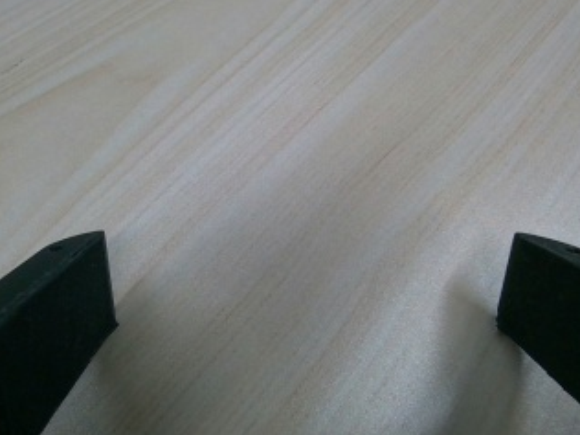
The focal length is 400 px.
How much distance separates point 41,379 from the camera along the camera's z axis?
61mm

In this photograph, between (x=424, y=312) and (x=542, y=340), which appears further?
(x=424, y=312)

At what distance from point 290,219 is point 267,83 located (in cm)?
5.1

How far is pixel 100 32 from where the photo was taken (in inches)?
5.52

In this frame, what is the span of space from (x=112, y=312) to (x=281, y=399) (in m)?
0.045

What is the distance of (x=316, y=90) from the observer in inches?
5.19

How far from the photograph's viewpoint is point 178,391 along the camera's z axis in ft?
0.293

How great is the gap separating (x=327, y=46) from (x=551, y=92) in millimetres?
76

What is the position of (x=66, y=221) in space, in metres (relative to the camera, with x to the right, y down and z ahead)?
(-0.062, 0.001, 0.107)

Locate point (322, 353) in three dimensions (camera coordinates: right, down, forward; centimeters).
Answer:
(0.8, 3.2, 9.5)

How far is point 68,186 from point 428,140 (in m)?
0.108

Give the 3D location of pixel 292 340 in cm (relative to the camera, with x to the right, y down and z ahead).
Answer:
(0.1, 3.0, 9.6)

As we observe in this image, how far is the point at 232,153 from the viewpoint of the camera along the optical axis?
0.391ft

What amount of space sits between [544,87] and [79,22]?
0.541 feet

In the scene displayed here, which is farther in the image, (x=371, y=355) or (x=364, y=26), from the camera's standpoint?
(x=364, y=26)

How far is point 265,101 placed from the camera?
129 mm

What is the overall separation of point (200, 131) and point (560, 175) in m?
0.108

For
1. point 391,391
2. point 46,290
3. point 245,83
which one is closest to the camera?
point 46,290

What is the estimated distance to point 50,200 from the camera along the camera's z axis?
0.357ft

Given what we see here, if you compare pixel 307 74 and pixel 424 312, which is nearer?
pixel 424 312

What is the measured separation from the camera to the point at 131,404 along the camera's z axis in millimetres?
88

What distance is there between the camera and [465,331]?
9.9cm

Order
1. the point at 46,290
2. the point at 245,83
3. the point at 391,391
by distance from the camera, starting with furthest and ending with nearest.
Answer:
the point at 245,83
the point at 391,391
the point at 46,290
